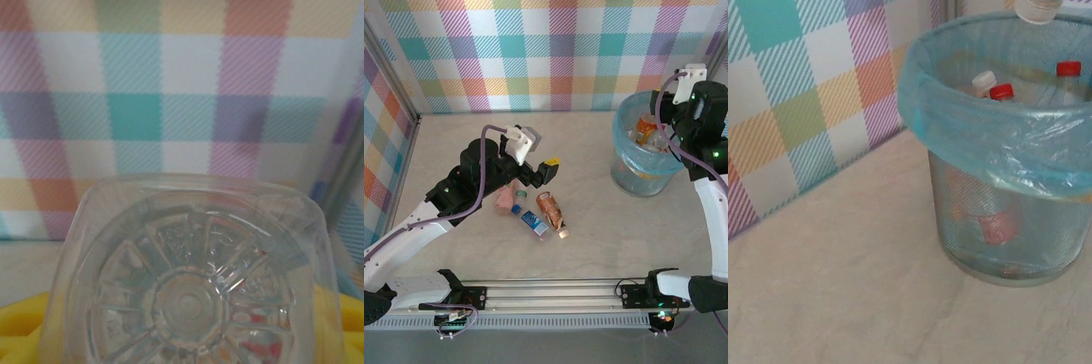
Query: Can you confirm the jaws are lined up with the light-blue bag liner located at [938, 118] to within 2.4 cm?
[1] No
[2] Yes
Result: [1] No
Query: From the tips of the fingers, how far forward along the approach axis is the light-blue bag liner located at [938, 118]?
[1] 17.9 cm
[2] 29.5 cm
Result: [2] 29.5 cm
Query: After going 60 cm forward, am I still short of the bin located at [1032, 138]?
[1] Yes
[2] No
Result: [2] No
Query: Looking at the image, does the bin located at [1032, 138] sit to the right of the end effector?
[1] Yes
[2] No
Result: [1] Yes
